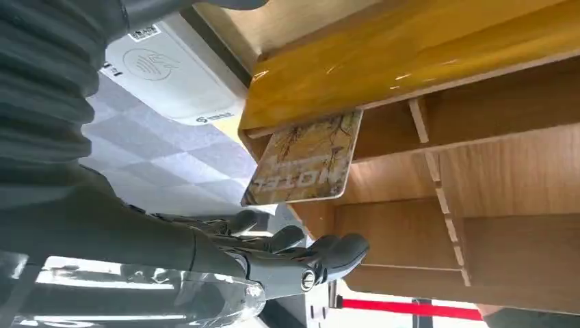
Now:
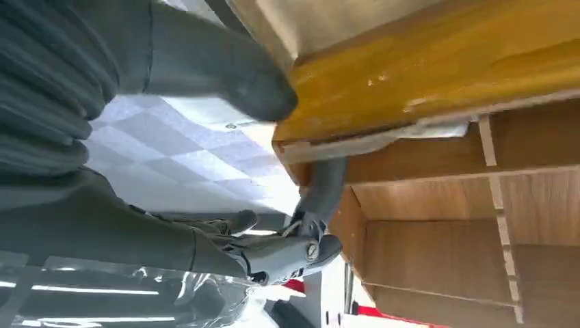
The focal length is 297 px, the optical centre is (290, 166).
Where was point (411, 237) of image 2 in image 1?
[374, 217]
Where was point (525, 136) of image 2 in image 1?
[452, 115]
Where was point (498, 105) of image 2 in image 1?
[425, 89]
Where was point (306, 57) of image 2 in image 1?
[268, 53]
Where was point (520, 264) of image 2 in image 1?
[469, 236]
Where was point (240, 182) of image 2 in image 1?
[221, 183]
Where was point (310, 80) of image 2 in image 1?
[272, 73]
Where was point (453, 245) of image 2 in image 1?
[410, 222]
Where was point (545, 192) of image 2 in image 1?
[483, 168]
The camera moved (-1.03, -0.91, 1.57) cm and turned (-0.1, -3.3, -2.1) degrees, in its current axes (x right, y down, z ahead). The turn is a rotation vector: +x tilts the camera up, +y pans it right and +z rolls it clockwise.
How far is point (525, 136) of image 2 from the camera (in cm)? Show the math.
In image 1: (452, 115)
Lens distortion: small
Corrected for the turn = (452, 115) rotated by (0.1, 3.3, 2.1) degrees = (477, 119)
Shift in x = 477 - 525 = -48 px
Pixels from centre = 477 - 290 = 187 px
Depth = (focal length * move right - pixels from centre * move ahead) / shift = (297 * (-1.03) - 187 * 1.57) / (-48) = (-305.91 - 293.59) / (-48) = -599.5 / (-48) = 12.5 cm
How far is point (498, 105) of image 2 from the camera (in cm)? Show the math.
In image 1: (425, 89)
Lens distortion: small
Corrected for the turn = (425, 89) rotated by (0.1, 3.3, 2.1) degrees = (449, 92)
Shift in x = 449 - 498 = -49 px
Pixels from centre = 449 - 290 = 159 px
Depth = (focal length * move right - pixels from centre * move ahead) / shift = (297 * (-1.03) - 159 * 1.57) / (-49) = (-305.91 - 249.63) / (-49) = -555.54 / (-49) = 11.3 cm
